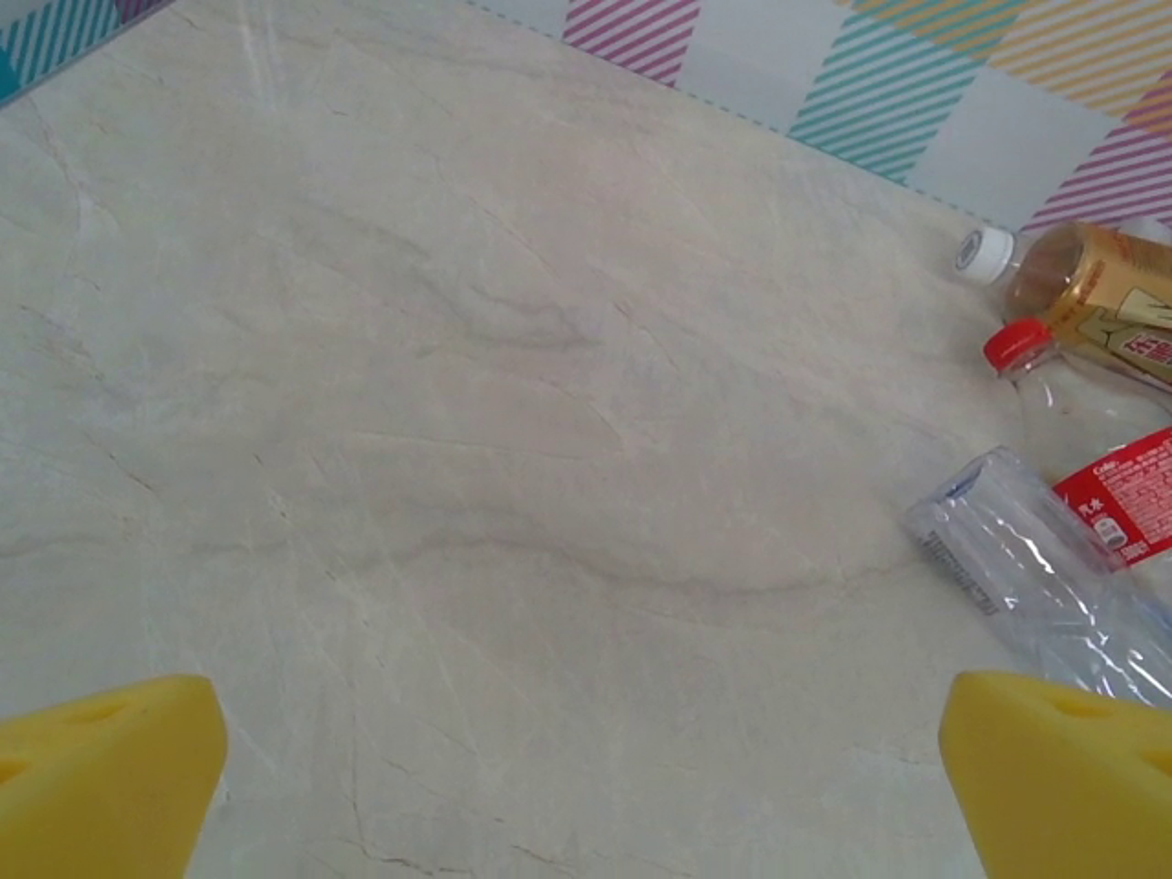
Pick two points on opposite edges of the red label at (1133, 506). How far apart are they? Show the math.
Real size ≈ 4.7 cm
Edge pixels: (1110, 454), (1155, 556)
Size in pixels = √((1155 - 1110)² + (556 - 454)²) = 111 px
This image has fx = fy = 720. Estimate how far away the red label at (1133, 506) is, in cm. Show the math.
Depth = focal length · real size / size in pixels = 720 · 4.7 / 111 = 30.5 cm
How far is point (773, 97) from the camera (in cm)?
49.1
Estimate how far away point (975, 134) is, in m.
0.46
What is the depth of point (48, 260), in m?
0.32
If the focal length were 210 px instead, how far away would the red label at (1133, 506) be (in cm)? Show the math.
Depth = focal length · real size / size in pixels = 210 · 4.7 / 111 = 8.9 cm
